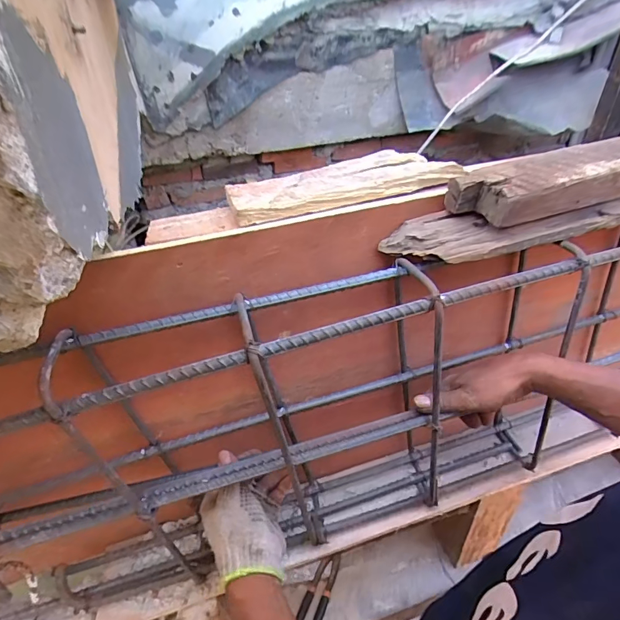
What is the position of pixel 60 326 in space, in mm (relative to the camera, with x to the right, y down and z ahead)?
(-216, 14, 358)

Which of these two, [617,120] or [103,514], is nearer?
[103,514]

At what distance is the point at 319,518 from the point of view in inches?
21.61

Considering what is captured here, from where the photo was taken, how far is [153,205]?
1.30 metres

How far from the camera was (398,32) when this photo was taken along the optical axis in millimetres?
1091

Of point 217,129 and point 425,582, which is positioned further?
point 217,129

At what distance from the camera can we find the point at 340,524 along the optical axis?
53.0cm

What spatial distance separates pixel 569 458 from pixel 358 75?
105.0 centimetres

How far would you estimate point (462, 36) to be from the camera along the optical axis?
1.11 meters

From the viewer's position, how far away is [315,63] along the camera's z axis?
44.30 inches

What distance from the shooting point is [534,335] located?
0.55 meters

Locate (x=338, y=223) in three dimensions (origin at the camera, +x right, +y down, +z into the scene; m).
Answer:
(0.028, -0.084, 0.401)

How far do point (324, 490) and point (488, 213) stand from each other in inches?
16.47

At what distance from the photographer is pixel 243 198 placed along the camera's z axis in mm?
385

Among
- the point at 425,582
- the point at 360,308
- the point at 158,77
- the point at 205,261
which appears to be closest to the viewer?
the point at 205,261

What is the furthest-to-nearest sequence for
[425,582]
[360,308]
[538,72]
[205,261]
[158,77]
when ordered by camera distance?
[538,72] → [158,77] → [425,582] → [360,308] → [205,261]

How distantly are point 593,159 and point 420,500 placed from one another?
0.45 metres

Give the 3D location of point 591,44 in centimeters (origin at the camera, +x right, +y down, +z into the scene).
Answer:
(79.1, -74.4, 115.8)

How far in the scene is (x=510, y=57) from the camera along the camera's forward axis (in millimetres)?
1120

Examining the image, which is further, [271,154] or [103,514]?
[271,154]

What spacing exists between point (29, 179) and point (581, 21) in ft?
4.81

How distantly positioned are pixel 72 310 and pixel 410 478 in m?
0.48

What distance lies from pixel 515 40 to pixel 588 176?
1.01 m
